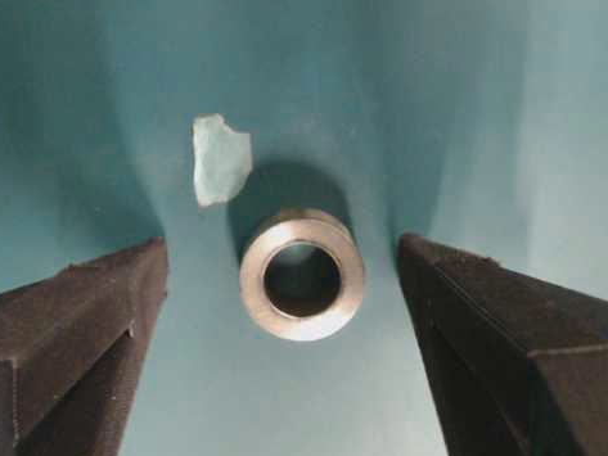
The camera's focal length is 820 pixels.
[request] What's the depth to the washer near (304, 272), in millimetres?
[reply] 189
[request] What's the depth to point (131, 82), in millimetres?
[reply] 179
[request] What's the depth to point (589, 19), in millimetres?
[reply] 179
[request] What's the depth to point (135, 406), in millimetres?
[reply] 197
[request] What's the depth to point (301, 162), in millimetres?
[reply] 184
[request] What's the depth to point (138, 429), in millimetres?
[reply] 199
